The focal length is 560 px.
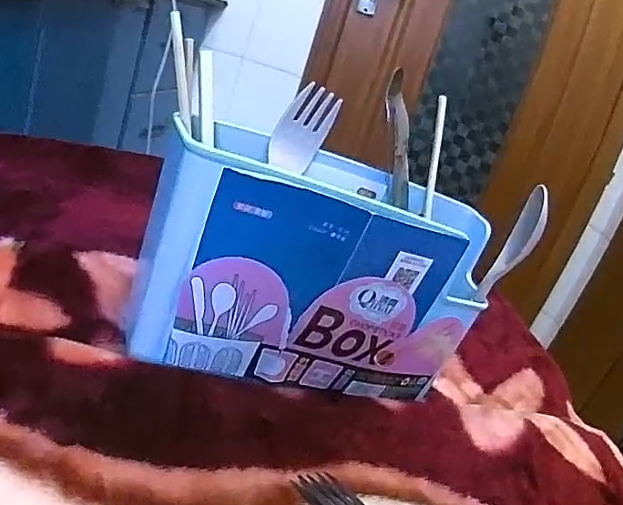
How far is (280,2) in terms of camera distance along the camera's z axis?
1.454 m

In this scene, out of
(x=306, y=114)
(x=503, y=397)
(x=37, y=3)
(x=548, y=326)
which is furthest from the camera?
(x=548, y=326)

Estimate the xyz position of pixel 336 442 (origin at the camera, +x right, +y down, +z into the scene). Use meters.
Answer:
(0.014, 0.091, 0.265)

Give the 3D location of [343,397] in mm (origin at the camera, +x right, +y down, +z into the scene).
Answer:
(19, 78, 304)

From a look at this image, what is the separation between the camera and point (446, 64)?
1.426 meters

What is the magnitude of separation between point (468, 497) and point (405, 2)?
1.375m

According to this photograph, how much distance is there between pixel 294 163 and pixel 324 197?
0.226 ft

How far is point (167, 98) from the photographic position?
141.6 centimetres

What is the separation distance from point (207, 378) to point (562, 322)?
1430mm

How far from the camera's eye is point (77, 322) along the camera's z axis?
0.933ft

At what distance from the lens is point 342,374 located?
0.974 feet

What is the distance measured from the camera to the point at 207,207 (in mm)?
232

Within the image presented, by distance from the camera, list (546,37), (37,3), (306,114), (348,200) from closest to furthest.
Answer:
(348,200), (306,114), (37,3), (546,37)

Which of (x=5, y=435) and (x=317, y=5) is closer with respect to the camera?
(x=5, y=435)

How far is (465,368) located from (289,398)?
0.192 metres

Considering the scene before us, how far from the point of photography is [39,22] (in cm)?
75.8

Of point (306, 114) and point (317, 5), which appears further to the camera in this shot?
point (317, 5)

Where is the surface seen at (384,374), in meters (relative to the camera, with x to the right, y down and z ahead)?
(0.042, 0.065, 0.308)

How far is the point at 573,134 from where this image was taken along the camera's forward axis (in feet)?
4.677

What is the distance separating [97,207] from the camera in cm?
39.7

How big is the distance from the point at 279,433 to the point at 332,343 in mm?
54

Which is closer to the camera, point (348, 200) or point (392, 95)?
point (348, 200)

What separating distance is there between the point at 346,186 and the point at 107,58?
88.6 centimetres
